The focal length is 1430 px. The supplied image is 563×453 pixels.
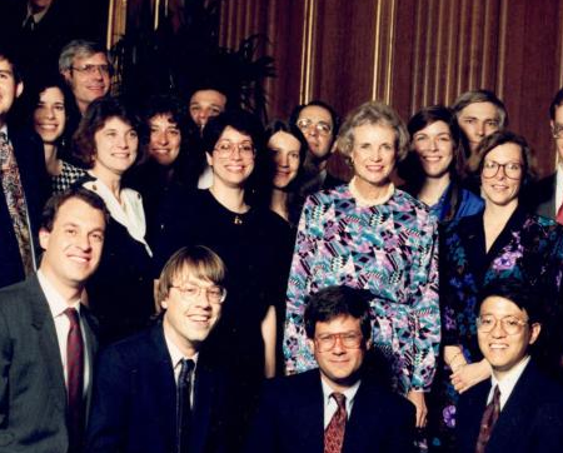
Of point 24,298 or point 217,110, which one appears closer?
point 24,298

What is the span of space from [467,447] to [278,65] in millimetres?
4009

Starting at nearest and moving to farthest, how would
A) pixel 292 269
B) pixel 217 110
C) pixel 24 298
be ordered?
1. pixel 24 298
2. pixel 292 269
3. pixel 217 110

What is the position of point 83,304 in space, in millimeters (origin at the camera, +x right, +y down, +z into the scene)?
(-531, 209, 3820)

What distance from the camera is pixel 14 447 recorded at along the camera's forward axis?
140 inches

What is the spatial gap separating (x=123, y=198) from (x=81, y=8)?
122 inches

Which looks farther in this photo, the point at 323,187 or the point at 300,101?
the point at 300,101

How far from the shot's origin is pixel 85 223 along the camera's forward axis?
368 cm

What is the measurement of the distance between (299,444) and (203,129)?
1.49 m

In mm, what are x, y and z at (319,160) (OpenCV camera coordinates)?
(144, -248, 5426)

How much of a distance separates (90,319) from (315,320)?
63cm

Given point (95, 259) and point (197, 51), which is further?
point (197, 51)

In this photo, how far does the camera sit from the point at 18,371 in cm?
363

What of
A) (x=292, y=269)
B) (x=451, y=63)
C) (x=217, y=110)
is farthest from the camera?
(x=451, y=63)

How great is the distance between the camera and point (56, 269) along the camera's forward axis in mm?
3712

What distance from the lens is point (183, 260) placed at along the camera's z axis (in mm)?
3860

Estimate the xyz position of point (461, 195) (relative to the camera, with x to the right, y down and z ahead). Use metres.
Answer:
(0.60, -0.10, 4.77)

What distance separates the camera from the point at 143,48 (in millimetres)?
6319

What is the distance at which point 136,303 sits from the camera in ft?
14.8

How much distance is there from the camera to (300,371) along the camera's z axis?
4.26 metres

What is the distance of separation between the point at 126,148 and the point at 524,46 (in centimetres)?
273

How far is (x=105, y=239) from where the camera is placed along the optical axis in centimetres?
431

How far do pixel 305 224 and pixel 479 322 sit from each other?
0.64 meters
